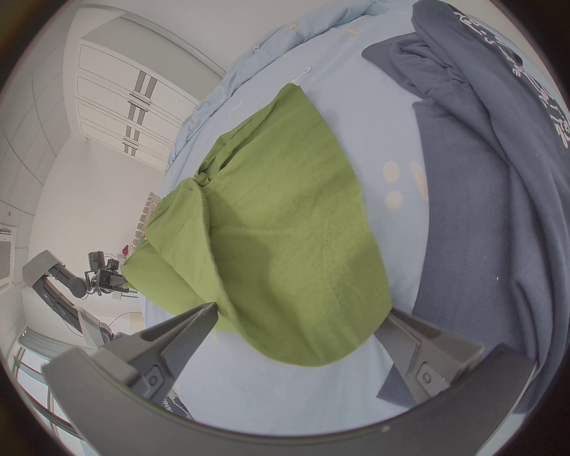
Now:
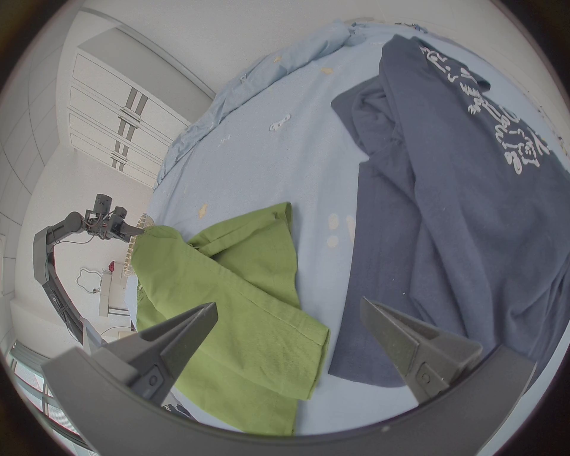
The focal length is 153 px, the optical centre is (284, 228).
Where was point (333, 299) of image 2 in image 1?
[398, 292]
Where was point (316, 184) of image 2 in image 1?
[358, 127]
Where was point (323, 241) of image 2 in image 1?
[377, 198]
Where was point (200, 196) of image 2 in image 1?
hidden
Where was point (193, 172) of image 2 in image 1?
[202, 145]
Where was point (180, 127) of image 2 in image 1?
[191, 107]
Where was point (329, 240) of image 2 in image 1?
[388, 197]
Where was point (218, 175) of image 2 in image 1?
hidden
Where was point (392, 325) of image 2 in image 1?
on the gripper
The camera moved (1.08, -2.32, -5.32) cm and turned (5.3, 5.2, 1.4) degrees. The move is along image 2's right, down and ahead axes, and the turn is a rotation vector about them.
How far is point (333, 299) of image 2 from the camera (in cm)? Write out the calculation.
Match in image 1: (398, 292)
Lens distortion: too large to triangulate
Depth ≈ 11.7 cm
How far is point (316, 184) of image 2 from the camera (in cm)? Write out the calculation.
Match in image 1: (358, 127)
Lens distortion: too large to triangulate
Depth ≈ 16.6 cm
